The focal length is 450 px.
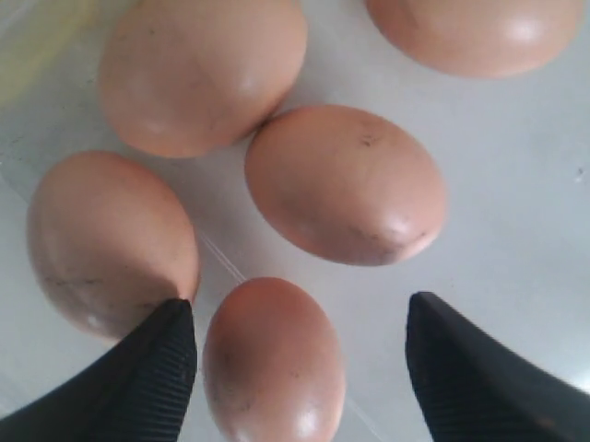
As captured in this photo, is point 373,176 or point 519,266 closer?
point 373,176

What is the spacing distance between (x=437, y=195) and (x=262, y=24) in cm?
5.9

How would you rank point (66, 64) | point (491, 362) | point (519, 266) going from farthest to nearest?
point (519, 266)
point (66, 64)
point (491, 362)

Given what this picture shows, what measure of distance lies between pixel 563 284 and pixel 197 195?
0.14 metres

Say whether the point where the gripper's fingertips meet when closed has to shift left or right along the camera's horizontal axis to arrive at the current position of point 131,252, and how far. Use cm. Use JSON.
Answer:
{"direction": "left", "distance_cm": 4.3}

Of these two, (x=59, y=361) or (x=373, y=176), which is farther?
(x=59, y=361)

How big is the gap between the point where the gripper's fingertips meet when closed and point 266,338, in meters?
0.009

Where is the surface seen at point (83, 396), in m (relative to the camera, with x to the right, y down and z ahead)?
(-0.034, 0.031, 0.074)

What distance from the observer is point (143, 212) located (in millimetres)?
119

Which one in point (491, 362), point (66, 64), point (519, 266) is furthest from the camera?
point (519, 266)

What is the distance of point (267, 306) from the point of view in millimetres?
128

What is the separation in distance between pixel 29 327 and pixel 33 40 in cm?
10.5

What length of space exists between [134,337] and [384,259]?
6.0 centimetres

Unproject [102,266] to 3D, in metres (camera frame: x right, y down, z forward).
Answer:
(-0.047, 0.016, 0.113)

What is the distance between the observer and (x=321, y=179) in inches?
4.17

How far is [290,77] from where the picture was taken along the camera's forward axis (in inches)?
4.50

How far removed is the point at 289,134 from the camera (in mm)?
111

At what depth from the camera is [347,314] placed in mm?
175

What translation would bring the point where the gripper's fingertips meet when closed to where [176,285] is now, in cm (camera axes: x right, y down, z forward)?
(-3.3, -1.2, 0.1)

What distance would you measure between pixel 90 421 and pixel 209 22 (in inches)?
3.18

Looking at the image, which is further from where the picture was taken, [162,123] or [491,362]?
[162,123]

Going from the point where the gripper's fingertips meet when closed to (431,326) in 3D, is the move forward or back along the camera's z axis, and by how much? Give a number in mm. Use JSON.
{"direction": "back", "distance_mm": 20}

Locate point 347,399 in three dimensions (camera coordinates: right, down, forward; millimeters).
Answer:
(22, 80, 186)

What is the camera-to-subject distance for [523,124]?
0.16 m

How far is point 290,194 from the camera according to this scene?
0.358 feet

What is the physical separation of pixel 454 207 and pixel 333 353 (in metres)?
0.07

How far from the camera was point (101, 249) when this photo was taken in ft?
0.37
